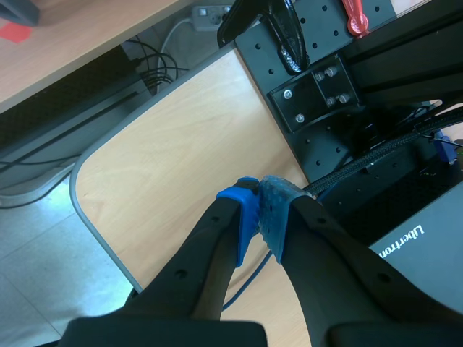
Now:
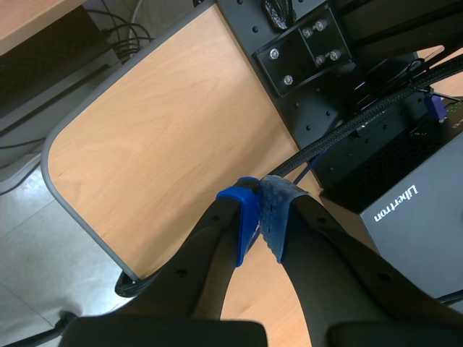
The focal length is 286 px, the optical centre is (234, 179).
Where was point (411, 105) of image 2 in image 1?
[422, 145]
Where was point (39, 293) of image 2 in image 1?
[52, 303]
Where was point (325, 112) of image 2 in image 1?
[335, 149]
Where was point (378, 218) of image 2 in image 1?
[383, 255]
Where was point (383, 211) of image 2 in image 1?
[388, 249]
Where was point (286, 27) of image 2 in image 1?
[299, 70]
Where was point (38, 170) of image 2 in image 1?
[64, 183]
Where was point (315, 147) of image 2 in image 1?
[322, 182]
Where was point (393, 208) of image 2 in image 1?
[399, 246]
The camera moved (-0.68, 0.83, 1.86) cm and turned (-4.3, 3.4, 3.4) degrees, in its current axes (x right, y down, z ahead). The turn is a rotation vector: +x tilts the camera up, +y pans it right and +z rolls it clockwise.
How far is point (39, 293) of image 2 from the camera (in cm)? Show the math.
In image 1: (52, 303)
Lens distortion: small
With the camera's turn undone = (52, 303) rotated by (4.3, -3.4, -3.4) degrees = (41, 294)
Parallax in x = 41 - 39 = 2 px, too small to triangulate
Depth by eye ~ 108.9 cm
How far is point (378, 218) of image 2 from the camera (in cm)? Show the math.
In image 1: (383, 255)
Lens distortion: small
With the camera's turn undone = (383, 255) rotated by (4.3, -3.4, -3.4) degrees = (363, 223)
Parallax in x = 363 - 378 = -15 px
Pixels from centre = 363 - 234 = 129 px
Depth = (focal length * move right - pixels from centre * move ahead) / parallax = (286 * (-0.68) - 129 * 1.86) / (-15) = (-194.48 - 239.94) / (-15) = -434.42 / (-15) = 29.0 cm
